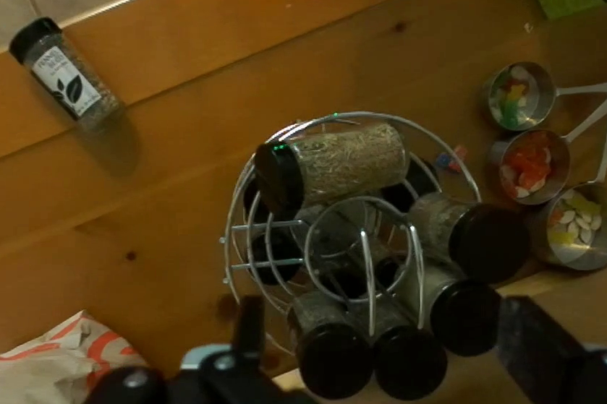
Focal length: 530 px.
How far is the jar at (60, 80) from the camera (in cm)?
44.0
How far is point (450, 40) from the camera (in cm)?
49.6
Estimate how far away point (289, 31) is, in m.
0.480
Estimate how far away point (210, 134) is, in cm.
49.7
